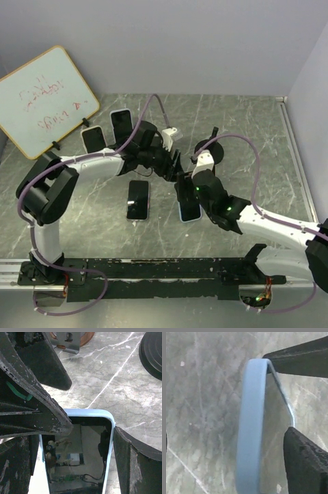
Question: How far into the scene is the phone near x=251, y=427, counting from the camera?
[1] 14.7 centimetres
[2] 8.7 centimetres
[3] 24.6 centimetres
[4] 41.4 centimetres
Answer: 1

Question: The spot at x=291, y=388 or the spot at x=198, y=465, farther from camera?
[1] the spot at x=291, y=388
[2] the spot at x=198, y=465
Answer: 1

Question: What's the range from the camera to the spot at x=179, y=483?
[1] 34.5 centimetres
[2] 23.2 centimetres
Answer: 2

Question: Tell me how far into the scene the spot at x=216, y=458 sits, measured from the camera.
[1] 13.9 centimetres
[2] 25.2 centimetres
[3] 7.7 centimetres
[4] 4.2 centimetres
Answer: 2

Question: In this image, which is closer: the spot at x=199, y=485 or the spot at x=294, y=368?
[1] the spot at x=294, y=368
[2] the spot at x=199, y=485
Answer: 1

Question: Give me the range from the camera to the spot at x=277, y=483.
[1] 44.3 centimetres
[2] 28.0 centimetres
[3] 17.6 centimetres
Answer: 3

